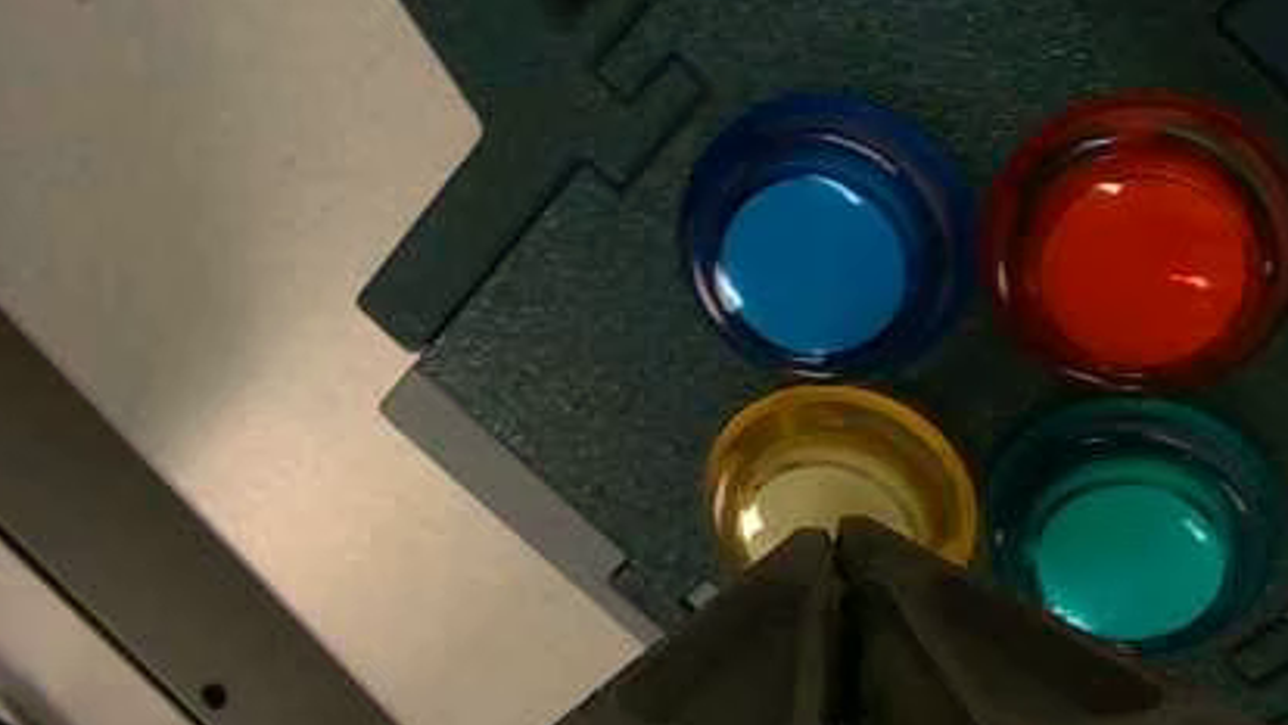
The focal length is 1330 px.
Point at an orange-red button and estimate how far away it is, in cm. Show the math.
Location: (1140, 253)
Opposite edges: (1141, 91), (1141, 384)
Size in the image = 384 − 91 = 293 px
Actual size ≈ 3.0 cm
Distance from the camera = focal length × actual size ÷ size in the image = 1330 × 3.0 ÷ 293 = 13.6 cm
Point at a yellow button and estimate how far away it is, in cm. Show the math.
Location: (838, 474)
Opposite edges: (704, 477), (971, 473)
Size in the image = √((971 − 704)² + (477 − 473)²) = 267 px
Actual size ≈ 3.2 cm
Distance from the camera = focal length × actual size ÷ size in the image = 1330 × 3.2 ÷ 267 = 15.9 cm
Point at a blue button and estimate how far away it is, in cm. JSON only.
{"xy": [819, 259], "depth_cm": 14.2}
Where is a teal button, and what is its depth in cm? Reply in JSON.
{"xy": [1134, 530], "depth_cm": 14.5}
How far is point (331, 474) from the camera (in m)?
0.29
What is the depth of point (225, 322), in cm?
28.0
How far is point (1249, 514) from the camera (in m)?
0.14
